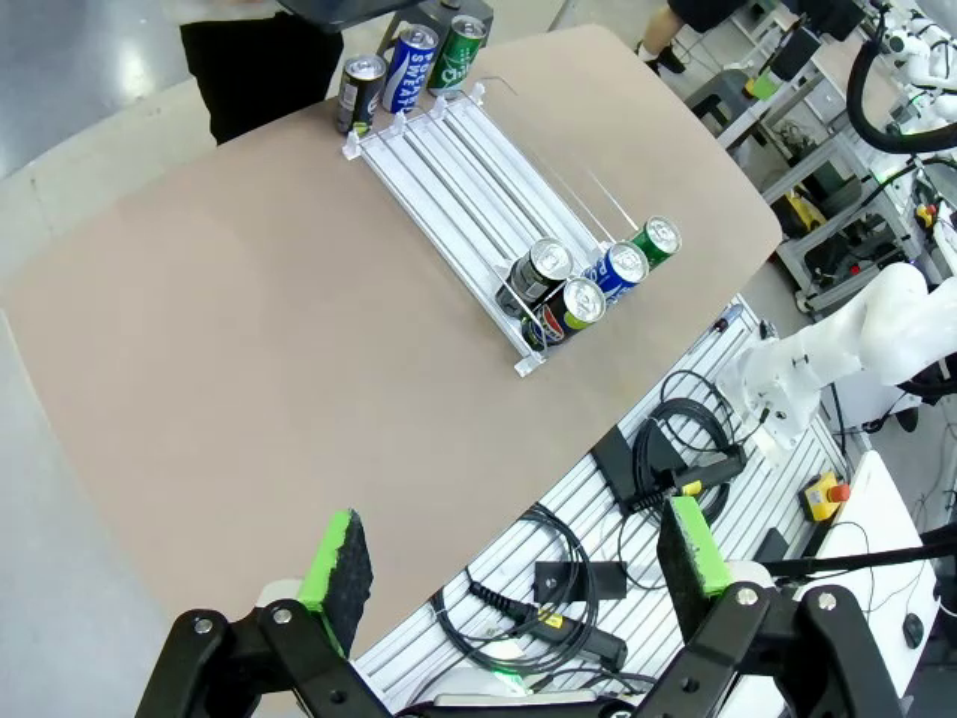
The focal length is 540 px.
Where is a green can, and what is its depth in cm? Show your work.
Position in the image: (660, 240)
Edges: (646, 223), (670, 256)
Apparent size = √((670 - 646)² + (256 - 223)²) = 41 px
True size ≈ 4.8 cm
Distance from the camera = focal length · true size / apparent size = 540 · 4.8 / 41 = 63.2 cm
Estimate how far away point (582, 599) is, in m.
0.73
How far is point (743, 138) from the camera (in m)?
2.49
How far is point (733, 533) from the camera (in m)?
0.87
